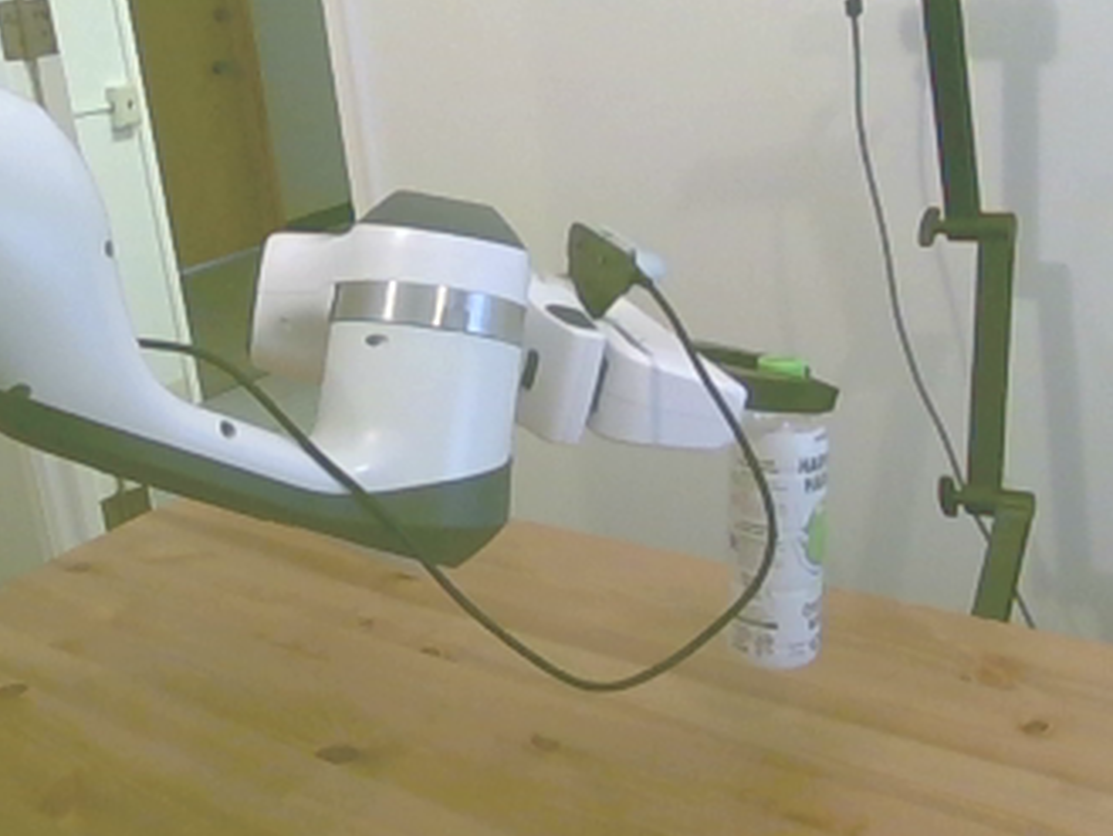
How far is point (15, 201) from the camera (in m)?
0.50
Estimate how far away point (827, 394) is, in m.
0.80
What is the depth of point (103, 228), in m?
0.52
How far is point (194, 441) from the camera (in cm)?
56.0
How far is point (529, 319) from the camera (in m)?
0.72
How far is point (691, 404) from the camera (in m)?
0.69
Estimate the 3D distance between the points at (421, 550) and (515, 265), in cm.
14.3
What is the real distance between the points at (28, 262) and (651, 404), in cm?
32.9
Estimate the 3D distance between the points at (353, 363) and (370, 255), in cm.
5.2
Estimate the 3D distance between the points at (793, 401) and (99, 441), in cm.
42.5
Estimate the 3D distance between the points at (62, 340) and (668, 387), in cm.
31.4
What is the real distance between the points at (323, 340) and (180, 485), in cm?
15.5
